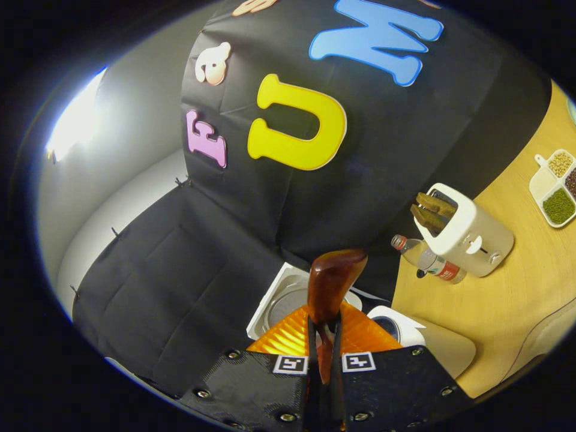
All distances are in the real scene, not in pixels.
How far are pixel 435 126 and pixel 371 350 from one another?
534 mm

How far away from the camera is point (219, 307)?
78.3cm

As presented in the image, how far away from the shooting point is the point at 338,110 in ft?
1.461

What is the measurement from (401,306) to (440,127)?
643 mm

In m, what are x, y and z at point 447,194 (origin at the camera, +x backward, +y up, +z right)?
(-0.326, 0.059, 0.357)

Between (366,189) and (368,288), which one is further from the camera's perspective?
(368,288)

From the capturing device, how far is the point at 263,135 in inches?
24.59

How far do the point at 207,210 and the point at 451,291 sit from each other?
1301 mm

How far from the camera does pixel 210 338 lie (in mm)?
659

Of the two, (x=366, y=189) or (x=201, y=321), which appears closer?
(x=366, y=189)

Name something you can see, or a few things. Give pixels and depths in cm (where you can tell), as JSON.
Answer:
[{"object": "rice cooker", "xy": [296, 299], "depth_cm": 40.2}, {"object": "white chopstick holder", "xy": [468, 231], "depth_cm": 21.4}, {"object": "small bottle", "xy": [431, 261], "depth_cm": 31.0}, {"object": "spoon", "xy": [328, 281], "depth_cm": 8.8}, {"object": "table", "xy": [524, 299]}]

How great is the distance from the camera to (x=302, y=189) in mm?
703

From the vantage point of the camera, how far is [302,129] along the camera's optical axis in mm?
541

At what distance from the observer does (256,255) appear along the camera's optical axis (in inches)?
39.64

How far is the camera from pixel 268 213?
905mm

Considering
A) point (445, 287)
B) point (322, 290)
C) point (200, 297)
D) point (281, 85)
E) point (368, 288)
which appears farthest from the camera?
point (368, 288)

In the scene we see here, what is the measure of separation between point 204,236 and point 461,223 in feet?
3.772

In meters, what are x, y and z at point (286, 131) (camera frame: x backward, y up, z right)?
(-0.573, 0.312, -0.015)
